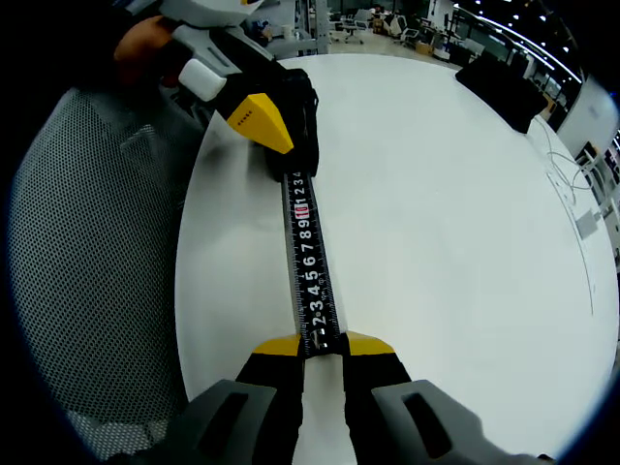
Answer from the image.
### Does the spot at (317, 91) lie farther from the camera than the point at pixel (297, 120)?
yes

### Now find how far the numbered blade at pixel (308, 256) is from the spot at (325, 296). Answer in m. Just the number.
0.029

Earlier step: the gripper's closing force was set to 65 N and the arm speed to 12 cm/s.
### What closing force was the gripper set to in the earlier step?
The gripper's closing force was set to 65 N.

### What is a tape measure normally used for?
It is normally used for measuring lengths and distances.

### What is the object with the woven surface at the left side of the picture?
A grey mesh chair

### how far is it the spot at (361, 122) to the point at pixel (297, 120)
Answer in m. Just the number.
0.116

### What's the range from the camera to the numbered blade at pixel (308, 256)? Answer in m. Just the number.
0.137

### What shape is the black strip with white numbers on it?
It is a long, narrow, straight strip.

